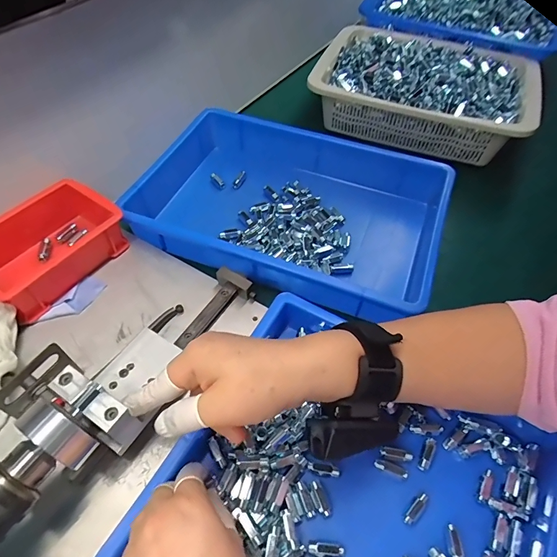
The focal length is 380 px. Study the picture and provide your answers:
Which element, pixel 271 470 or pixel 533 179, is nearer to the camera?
pixel 271 470

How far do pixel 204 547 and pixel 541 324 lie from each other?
28.1 cm

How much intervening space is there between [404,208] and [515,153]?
18.6 centimetres

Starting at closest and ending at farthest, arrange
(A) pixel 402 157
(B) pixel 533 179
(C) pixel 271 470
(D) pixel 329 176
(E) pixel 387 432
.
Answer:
(E) pixel 387 432 → (C) pixel 271 470 → (A) pixel 402 157 → (D) pixel 329 176 → (B) pixel 533 179

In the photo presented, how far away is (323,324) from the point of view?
394 millimetres

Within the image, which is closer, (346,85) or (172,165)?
(172,165)

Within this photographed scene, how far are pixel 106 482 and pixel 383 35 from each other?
0.759 metres

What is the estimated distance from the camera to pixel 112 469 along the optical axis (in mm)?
316

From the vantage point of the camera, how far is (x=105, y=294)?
16.44 inches

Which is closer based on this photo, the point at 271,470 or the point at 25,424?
the point at 25,424

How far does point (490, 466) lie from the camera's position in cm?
34.1

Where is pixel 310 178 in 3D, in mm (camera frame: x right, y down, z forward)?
(47, -146, 566)

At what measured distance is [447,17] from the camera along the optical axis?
0.701m

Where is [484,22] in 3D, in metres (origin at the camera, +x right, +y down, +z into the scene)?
(0.360, -0.450, 0.681)

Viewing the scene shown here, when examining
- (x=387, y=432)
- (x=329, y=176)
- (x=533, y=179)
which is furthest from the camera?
(x=533, y=179)

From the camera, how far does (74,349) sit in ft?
1.236

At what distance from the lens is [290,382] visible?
245 mm

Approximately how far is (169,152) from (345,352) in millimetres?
394

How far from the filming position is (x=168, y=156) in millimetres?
518

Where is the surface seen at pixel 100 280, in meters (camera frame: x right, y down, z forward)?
(-0.200, 0.002, 0.428)

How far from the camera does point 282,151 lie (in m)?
0.567

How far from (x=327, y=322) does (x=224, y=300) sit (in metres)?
0.109

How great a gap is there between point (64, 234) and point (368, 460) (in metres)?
0.411
